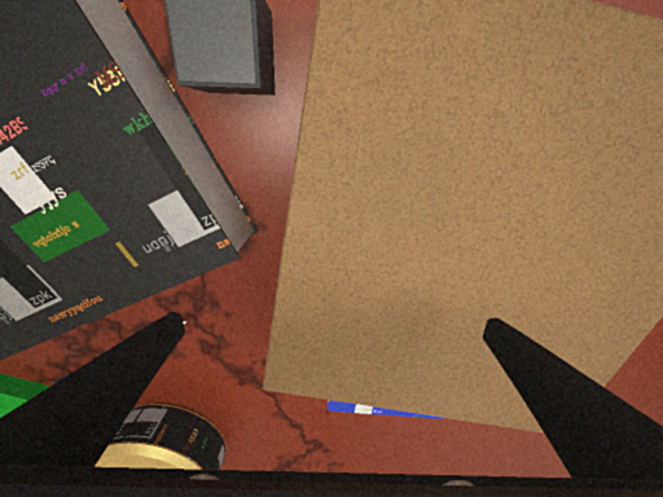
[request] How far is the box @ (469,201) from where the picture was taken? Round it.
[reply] about 0.09 m
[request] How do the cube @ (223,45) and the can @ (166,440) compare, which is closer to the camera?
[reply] the cube
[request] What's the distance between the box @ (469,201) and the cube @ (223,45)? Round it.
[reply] about 0.10 m
